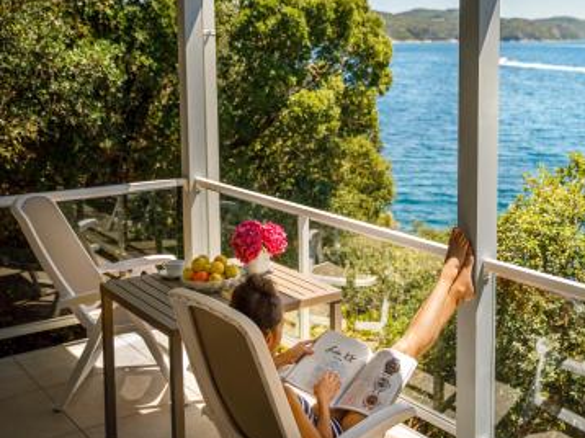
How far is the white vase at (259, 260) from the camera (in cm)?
410.2
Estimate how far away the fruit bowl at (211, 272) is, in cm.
393.6
